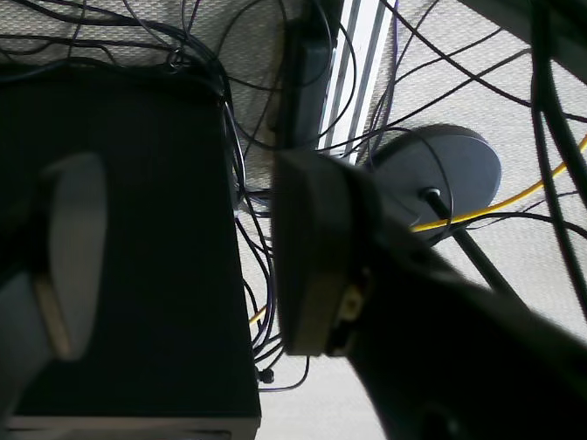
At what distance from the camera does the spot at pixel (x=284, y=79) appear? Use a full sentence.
The spot at pixel (x=284, y=79) is at a depth of 625 millimeters.
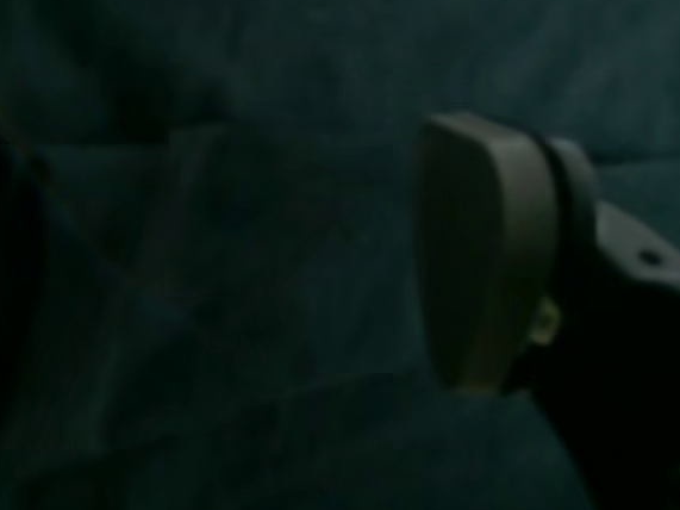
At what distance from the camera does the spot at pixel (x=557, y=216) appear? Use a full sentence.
The spot at pixel (x=557, y=216) is at a depth of 83 millimeters.
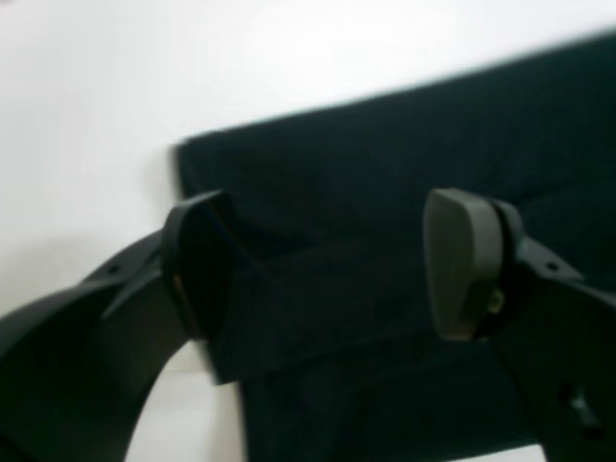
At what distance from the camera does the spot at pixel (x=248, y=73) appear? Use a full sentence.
The spot at pixel (x=248, y=73) is at a depth of 209 millimeters.
